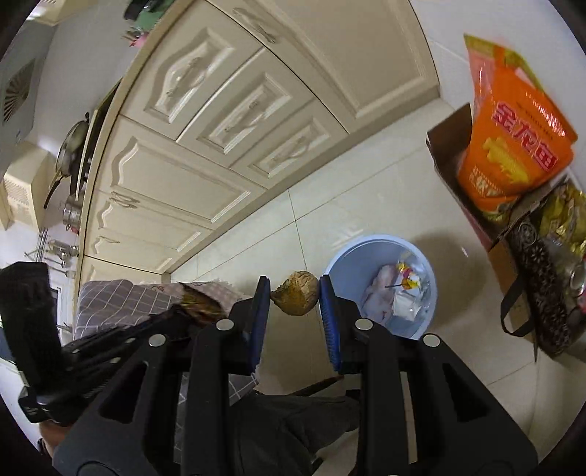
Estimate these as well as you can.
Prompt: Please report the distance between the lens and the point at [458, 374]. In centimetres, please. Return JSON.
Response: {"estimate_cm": 4.6}

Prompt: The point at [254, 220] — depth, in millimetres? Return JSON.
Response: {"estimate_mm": 1080}

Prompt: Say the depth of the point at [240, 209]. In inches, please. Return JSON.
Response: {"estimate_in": 40.7}

